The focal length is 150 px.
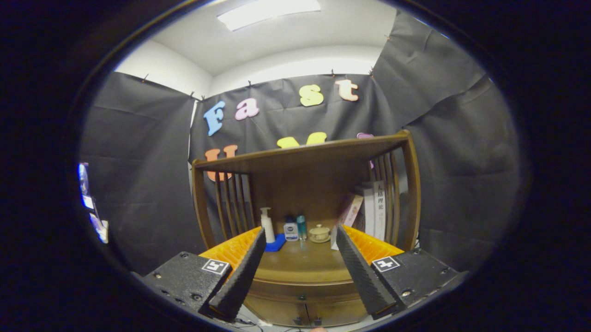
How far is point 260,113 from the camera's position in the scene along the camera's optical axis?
1130 millimetres

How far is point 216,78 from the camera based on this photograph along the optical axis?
190.9cm

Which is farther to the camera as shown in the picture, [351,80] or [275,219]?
[351,80]

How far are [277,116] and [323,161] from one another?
795 mm

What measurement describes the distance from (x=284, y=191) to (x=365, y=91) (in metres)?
1.227

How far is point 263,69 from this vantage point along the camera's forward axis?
1677mm

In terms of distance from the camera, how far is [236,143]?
107.8 centimetres

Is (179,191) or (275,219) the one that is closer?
(275,219)

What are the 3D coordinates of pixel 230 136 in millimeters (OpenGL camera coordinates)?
(-562, 291, -1093)

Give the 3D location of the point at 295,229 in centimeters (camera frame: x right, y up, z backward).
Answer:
(-1.9, -30.7, -59.0)

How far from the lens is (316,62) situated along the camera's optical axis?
1501 mm

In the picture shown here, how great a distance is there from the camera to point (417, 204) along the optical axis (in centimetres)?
23.3

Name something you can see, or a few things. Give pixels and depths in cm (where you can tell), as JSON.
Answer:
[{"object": "white pump bottle", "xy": [267, 225], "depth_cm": 56.9}, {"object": "small dark knob", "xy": [302, 298]}, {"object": "lidded cup", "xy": [319, 233], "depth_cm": 52.9}, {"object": "brown wooden cabinet", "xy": [304, 161]}]

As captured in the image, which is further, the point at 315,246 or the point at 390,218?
the point at 315,246

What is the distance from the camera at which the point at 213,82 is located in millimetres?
1901

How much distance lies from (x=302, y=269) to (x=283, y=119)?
109.4 cm

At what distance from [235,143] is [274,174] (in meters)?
0.621

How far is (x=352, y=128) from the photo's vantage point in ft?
3.396
